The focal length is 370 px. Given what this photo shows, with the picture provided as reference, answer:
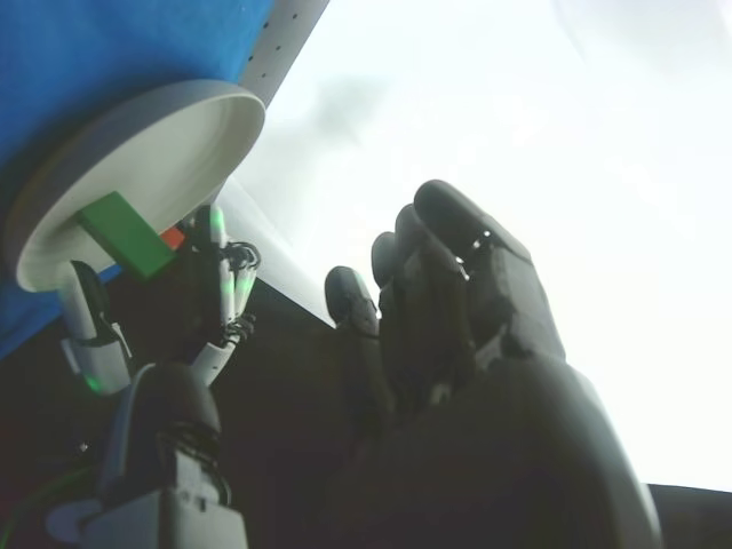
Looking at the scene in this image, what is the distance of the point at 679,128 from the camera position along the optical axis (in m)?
0.29

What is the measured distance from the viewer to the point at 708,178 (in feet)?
0.99

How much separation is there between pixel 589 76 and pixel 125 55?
29.8 centimetres

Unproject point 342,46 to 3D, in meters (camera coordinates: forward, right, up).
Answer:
(0.314, -0.041, 0.206)

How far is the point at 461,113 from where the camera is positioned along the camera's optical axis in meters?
0.33

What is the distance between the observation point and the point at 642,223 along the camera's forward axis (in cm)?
34.5

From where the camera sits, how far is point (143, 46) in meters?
0.16

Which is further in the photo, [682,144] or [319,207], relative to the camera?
[319,207]

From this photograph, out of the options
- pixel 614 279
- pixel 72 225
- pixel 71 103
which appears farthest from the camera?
pixel 614 279

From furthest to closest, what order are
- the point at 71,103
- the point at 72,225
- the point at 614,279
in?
the point at 614,279
the point at 72,225
the point at 71,103

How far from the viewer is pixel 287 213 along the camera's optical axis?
1.579ft

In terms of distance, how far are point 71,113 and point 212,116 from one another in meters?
0.12

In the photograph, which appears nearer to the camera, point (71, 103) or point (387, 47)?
point (71, 103)

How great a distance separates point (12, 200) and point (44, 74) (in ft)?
0.25

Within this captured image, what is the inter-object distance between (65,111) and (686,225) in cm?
43.7

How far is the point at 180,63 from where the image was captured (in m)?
0.19

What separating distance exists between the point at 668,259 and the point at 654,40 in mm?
193

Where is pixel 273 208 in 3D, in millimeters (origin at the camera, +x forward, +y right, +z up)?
(480, -150, 107)

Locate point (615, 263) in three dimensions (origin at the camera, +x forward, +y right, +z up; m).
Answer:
(0.380, 0.226, 0.029)

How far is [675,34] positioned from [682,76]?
0.095ft

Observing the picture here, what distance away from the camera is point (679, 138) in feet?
0.95

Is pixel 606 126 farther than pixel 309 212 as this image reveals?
No

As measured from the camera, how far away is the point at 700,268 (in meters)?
0.35
